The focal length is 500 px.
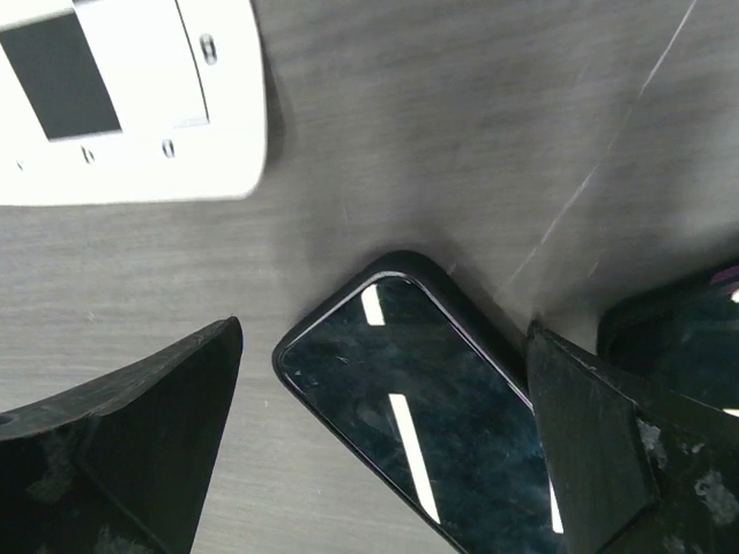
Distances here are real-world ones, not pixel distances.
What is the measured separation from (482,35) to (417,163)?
0.036 metres

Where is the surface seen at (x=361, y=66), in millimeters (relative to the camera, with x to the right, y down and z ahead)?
(-2, -55, 130)

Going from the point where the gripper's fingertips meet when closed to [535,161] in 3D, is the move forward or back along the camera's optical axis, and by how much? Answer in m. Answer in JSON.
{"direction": "back", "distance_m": 0.024}

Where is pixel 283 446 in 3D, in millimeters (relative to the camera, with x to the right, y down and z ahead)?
(-38, 76, 224)

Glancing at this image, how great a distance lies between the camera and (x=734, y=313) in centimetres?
11.5

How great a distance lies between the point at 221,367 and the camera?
136mm

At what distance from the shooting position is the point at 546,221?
5.19 inches

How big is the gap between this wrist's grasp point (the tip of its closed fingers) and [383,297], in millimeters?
11

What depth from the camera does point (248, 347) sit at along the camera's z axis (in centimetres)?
20.0

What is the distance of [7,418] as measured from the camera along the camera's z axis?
80 mm

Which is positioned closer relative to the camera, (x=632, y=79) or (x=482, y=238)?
(x=632, y=79)

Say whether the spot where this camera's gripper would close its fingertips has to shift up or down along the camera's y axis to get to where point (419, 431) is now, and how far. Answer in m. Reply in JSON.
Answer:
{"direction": "down", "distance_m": 0.035}

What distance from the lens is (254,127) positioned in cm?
14.9

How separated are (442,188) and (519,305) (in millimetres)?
42

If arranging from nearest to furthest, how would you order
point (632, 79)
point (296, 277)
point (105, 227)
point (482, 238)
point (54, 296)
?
point (632, 79) < point (482, 238) < point (296, 277) < point (105, 227) < point (54, 296)

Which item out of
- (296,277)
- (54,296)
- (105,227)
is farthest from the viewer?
(54,296)

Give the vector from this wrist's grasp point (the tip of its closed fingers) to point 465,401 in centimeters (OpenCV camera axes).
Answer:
(2.7, 2.1, 0.5)

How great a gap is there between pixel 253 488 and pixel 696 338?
21.2 centimetres

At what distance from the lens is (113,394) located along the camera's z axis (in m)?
0.091

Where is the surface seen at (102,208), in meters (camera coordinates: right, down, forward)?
(-0.101, -0.026, 0.192)

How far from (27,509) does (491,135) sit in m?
0.117

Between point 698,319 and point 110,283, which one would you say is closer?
point 698,319

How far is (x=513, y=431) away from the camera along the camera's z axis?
153 millimetres

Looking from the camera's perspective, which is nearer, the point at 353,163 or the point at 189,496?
the point at 189,496

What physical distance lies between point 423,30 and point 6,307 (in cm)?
24.4

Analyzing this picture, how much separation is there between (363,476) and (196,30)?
177 millimetres

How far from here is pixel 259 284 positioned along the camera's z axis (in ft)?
0.595
